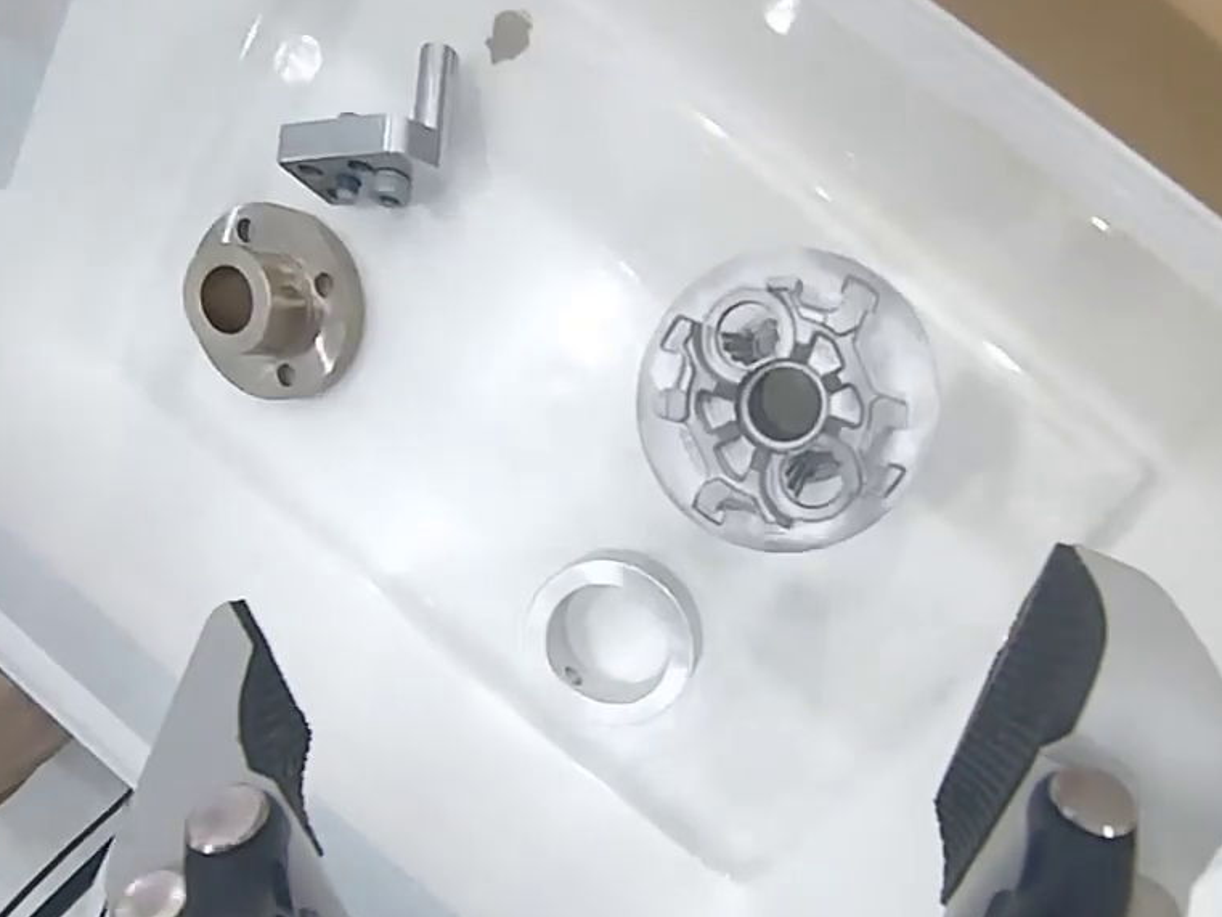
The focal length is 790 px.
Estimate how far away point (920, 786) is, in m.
0.223
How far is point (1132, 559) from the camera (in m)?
0.196
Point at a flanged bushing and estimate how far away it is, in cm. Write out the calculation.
Location: (275, 302)
Edge pixels: (222, 220), (331, 384)
Apparent size = √((331 - 222)² + (384 - 220)²) = 197 px
True size ≈ 5.5 cm
Distance = focal length · true size / apparent size = 790 · 5.5 / 197 = 22.1 cm
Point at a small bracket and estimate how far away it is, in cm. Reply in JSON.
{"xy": [379, 134], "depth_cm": 19.2}
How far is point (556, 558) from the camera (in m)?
0.236
